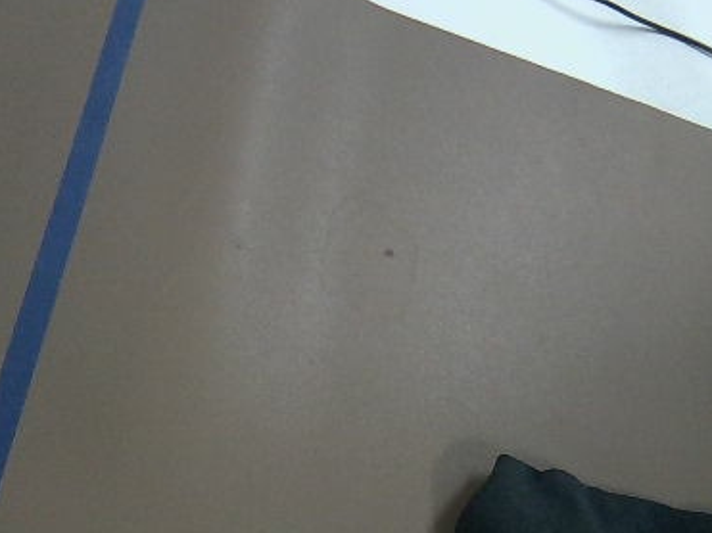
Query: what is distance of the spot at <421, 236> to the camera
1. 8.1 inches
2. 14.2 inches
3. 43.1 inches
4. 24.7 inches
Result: 2
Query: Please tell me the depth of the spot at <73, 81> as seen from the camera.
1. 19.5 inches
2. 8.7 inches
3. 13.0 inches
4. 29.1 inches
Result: 3
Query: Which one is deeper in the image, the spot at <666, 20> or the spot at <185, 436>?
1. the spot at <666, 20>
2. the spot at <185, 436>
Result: 1
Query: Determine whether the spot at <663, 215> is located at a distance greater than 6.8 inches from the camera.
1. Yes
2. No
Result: 1
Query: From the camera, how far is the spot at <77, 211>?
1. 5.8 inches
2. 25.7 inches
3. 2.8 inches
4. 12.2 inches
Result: 4
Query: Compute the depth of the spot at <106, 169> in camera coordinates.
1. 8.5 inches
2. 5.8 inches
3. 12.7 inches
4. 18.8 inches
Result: 3
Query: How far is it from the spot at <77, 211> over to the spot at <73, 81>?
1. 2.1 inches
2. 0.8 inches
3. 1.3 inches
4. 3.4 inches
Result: 1
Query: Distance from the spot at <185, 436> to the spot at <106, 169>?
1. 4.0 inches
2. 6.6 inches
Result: 1
